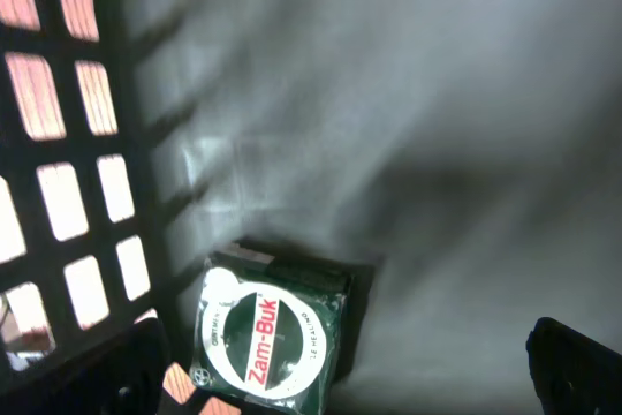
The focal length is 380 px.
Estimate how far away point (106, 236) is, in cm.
14.9
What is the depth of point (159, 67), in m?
0.163
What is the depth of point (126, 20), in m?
0.155
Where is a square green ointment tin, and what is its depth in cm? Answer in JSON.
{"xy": [273, 304], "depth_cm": 15.5}
